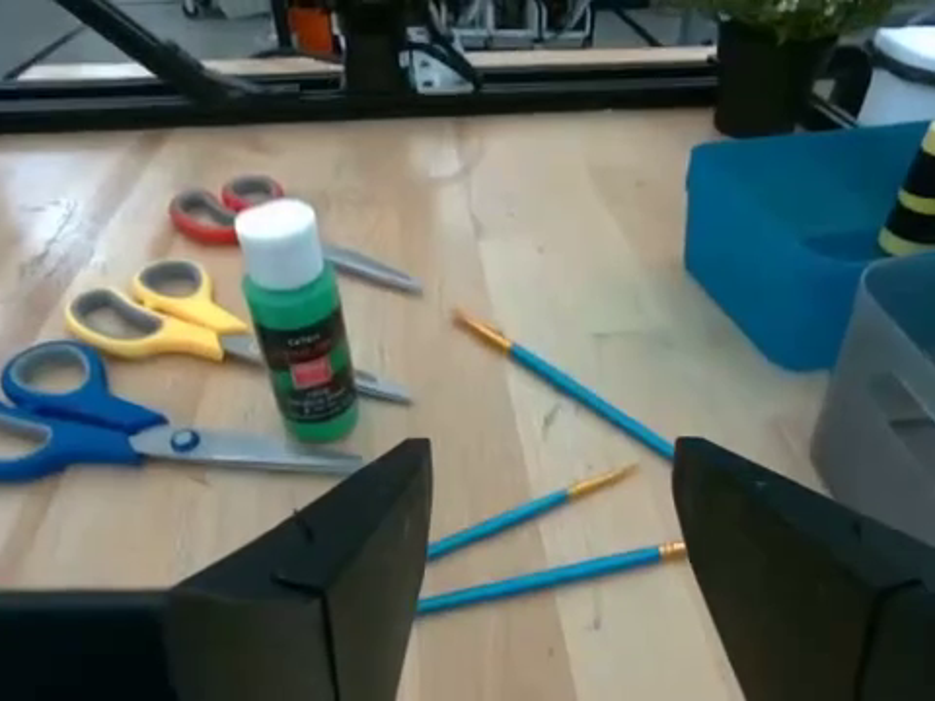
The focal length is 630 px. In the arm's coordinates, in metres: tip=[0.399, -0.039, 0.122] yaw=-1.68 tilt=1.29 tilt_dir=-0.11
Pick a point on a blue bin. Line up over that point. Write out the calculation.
Blue bin: at (791, 193)
Where the gripper would land: below the image
Error right in the image ≈ 0.167 m
Error up in the image ≈ 0.283 m
Image right, in the arm's axes = (cos(yaw), sin(yaw)) = (cos(-1.68), sin(-1.68)) = (-0.109, -0.994)
Image up, in the arm's axes = (-sin(yaw), cos(yaw)) = (0.994, -0.109)
Move = error right * image right + error up * image up = 0.167 * (-0.109, -0.994) + 0.283 * (0.994, -0.109) = (0.263, -0.197) m
New position = tip + move = (0.399, -0.039) + (0.263, -0.197) = (0.662, -0.236) m
Distance to move = sqrt(0.263^2 + (-0.197)^2) = 0.329 m
Lined up before moving (within 0.02 m)? 0.329 >= 0.02, so no
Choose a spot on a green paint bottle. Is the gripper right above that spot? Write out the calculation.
Green paint bottle: at (289, 275)
Where the gripper would land: below the image
Error right in the image ≈ -0.080 m
Error up in the image ≈ 0.113 m
Image right, in the arm's axes = (cos(yaw), sin(yaw)) = (cos(-1.68), sin(-1.68)) = (-0.109, -0.994)
Image up, in the arm's axes = (-sin(yaw), cos(yaw)) = (0.994, -0.109)
Move = error right * image right + error up * image up = -0.080 * (-0.109, -0.994) + 0.113 * (0.994, -0.109) = (0.121, 0.067) m
New position = tip + move = (0.399, -0.039) + (0.121, 0.067) = (0.520, 0.028) m
Distance to move = sqrt(0.121^2 + 0.067^2) = 0.138 m
Lined up (within 0.02 m)? 0.138 >= 0.02, so no
